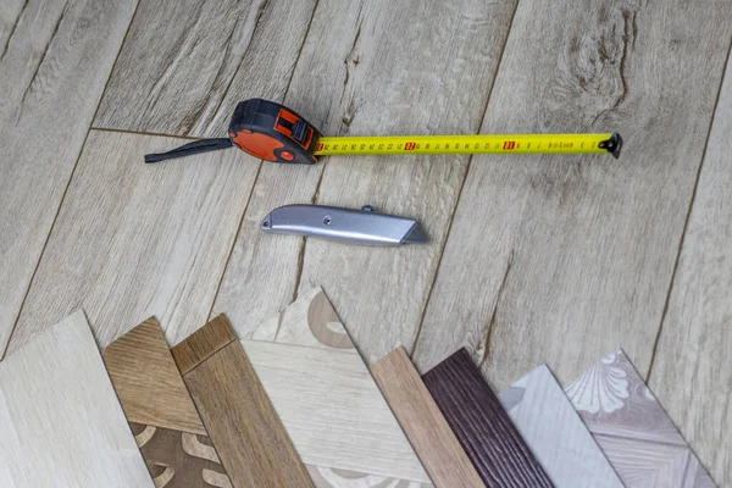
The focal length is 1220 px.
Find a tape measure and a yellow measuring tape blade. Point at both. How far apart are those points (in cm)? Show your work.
Tape measure: at (310, 143), depth ~ 130.4 cm
Yellow measuring tape blade: at (465, 144), depth ~ 126.8 cm
Difference in the image plane ~ 16.3 cm
Depth difference = 130.4 - 126.8 = 3.6 cm
Total distance = sqrt(difference in the image plane**2 + depth difference**2) = sqrt(16.3**2 + 3.6**2) = 16.7 cm
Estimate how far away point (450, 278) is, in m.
1.253
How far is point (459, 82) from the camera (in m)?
1.329
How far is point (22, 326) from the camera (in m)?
1.348
